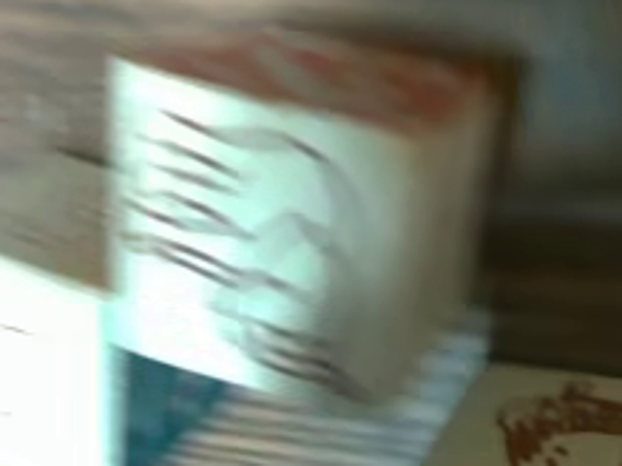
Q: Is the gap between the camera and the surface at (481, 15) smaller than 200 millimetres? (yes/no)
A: yes
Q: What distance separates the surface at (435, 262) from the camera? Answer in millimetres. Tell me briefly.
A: 93 millimetres.
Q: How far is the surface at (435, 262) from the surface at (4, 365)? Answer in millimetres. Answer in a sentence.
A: That's roughly 49 millimetres.
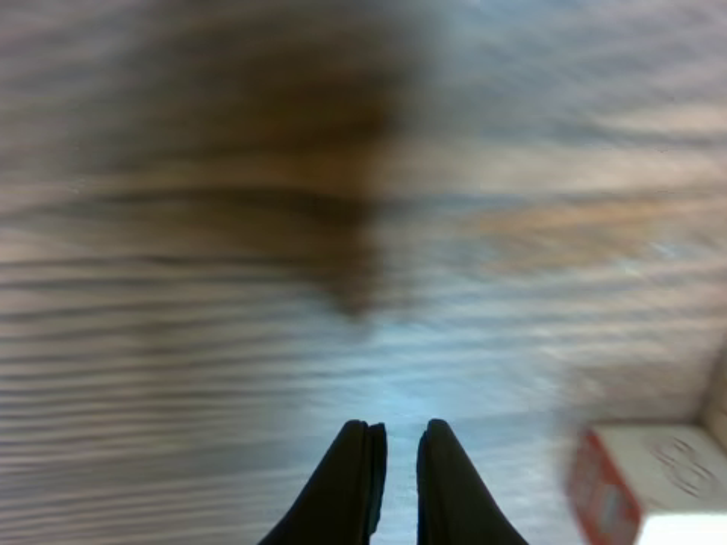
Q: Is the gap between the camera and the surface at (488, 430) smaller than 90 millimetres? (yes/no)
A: no
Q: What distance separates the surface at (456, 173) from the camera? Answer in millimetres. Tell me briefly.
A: 100 millimetres.
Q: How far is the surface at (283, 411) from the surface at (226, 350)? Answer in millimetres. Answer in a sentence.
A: That's roughly 22 millimetres.
